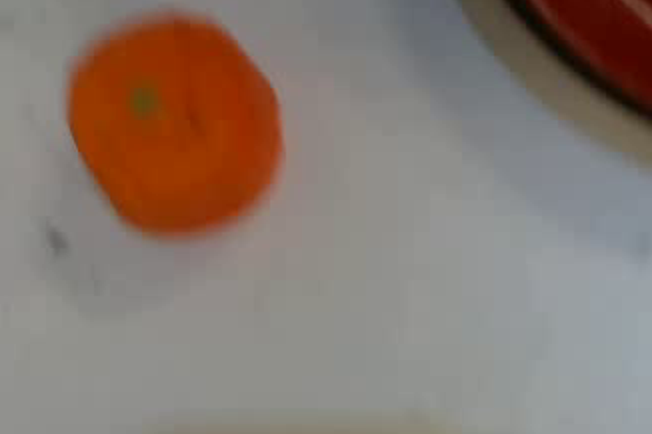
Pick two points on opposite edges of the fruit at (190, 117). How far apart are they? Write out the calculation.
Physical span ≈ 5.7 cm
Edges: (89, 168), (266, 80)
Span in pixels = sqrt((266 - 89)^2 + (168 - 80)^2) = 198 px
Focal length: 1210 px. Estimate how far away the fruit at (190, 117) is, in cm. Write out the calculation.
Distance from the camera = focal length * physical span / span in pixels = 1210 * 5.7 / 198 = 34.8 cm
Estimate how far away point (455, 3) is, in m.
0.381
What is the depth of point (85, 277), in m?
0.394
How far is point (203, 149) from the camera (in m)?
0.338
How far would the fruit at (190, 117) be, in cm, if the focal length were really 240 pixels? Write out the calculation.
Distance from the camera = focal length * physical span / span in pixels = 240 * 5.7 / 198 = 6.9 cm
